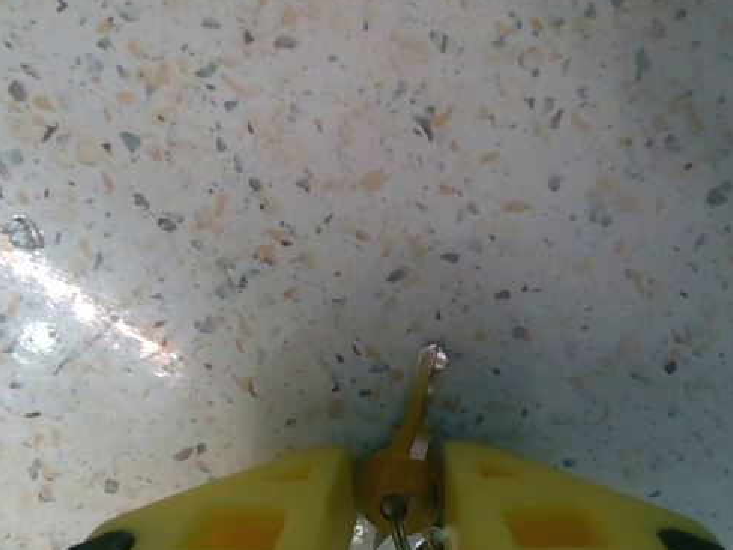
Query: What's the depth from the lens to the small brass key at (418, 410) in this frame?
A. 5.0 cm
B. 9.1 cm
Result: B.
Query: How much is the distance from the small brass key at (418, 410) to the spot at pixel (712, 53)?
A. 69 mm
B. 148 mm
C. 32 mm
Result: A.
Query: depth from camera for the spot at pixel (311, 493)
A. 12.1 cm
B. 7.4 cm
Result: B.
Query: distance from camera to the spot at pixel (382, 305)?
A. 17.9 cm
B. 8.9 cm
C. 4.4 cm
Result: B.
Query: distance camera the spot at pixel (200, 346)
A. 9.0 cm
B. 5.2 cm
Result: A.
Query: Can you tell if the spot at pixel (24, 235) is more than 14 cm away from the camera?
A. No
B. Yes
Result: A.
